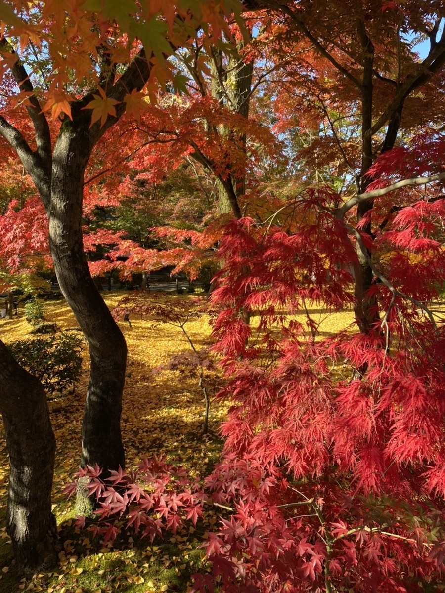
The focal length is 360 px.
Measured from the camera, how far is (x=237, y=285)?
92.4 inches

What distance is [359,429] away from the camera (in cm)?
187

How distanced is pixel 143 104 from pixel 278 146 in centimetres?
417

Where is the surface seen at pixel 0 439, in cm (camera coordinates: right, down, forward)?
(-304, 195, 487)

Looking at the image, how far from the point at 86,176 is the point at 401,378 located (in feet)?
17.8

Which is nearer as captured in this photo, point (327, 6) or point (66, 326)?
point (327, 6)

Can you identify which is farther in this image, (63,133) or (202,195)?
(202,195)

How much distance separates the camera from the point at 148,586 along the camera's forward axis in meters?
2.59

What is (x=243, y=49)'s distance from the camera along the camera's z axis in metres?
5.75

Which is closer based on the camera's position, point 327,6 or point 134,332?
point 327,6

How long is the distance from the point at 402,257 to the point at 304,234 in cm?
64

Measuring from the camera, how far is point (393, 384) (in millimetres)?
1854

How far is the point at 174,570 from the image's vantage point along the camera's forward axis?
274 cm

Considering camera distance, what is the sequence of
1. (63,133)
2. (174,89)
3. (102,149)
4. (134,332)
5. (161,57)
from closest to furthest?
(161,57) < (174,89) < (63,133) < (102,149) < (134,332)

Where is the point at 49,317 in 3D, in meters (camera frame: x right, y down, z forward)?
(-5.55, 0.66, 11.40)

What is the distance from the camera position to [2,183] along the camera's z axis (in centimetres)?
986

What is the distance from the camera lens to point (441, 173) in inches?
81.0

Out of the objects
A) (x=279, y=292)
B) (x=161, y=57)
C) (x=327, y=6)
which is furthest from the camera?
(x=327, y=6)

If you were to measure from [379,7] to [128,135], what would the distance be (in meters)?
3.18

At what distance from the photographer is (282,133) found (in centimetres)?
1202

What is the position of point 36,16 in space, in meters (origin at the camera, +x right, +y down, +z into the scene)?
(-1.54, -2.32, 2.95)

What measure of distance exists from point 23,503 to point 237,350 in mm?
1951

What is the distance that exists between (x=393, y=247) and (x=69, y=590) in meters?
3.38
